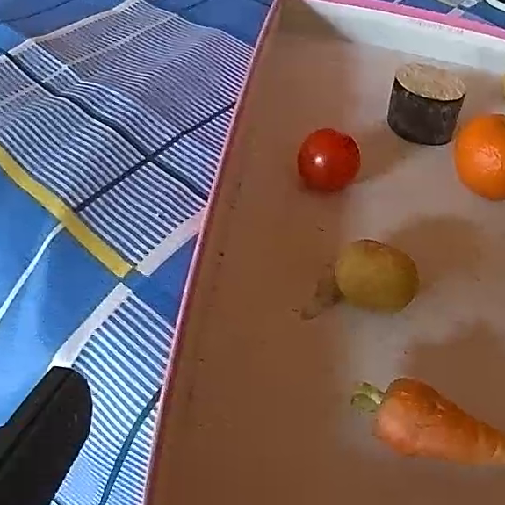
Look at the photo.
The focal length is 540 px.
which is nearer, the carrot at column 414, row 422 or the red tomato at column 330, row 156
Answer:
the carrot
the depth at the blue checked cloth at column 18, row 89? No need to be exact.
Answer:
24 cm
Is the breadth of the red tomato at column 330, row 156 smaller than 6 cm? Yes or no?
Answer:
yes
